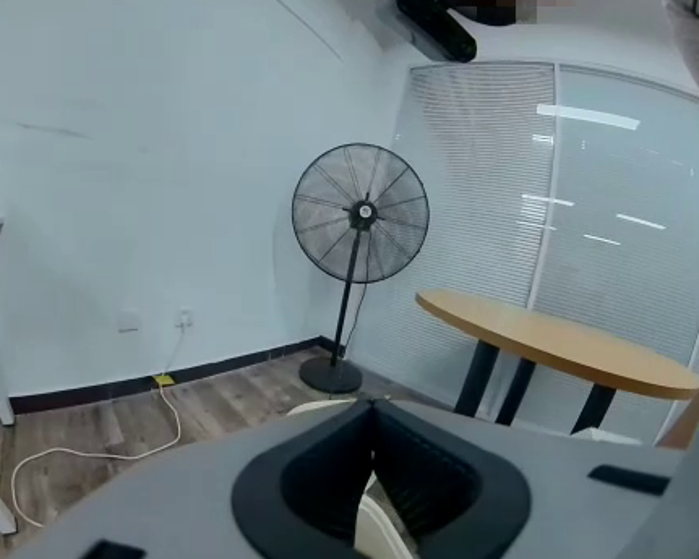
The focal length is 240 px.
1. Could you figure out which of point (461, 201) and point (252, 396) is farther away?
Point (461, 201)
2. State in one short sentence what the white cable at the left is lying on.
The white cable is lying on the wood-look floor.
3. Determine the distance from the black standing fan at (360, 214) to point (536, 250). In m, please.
1.08 m
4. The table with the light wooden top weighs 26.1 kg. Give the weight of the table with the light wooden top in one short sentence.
The table weighs 26.1 kg.
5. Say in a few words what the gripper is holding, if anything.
Nothing that can be seen
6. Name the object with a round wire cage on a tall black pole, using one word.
Fan
